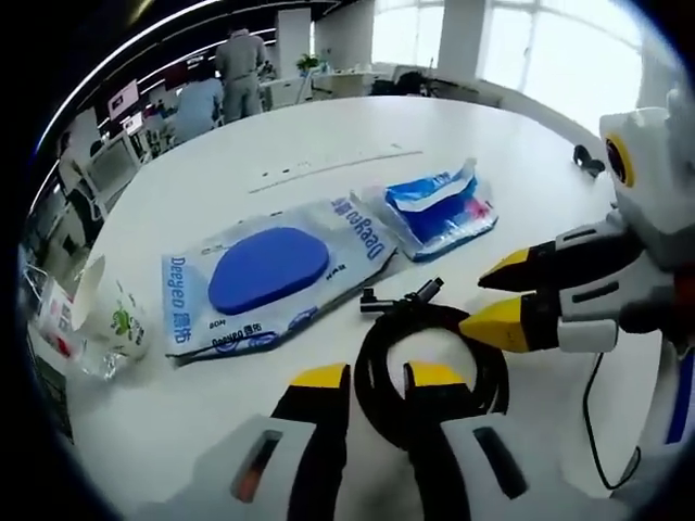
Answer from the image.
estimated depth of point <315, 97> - 299.4 centimeters
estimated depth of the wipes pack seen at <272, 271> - 17.7 centimeters
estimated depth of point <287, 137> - 41.4 centimeters
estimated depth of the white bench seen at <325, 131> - 42.7 centimeters
